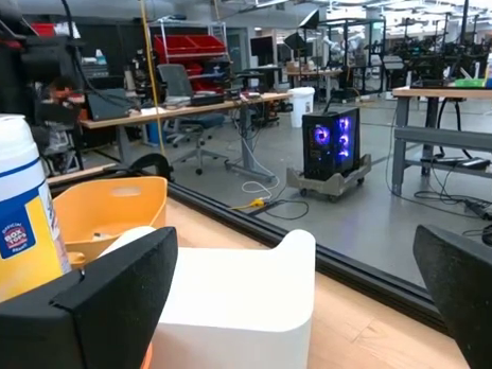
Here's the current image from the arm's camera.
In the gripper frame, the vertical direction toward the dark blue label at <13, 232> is down.
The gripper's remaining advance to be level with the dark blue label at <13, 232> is 5.1 centimeters.
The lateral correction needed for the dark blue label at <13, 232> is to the left.
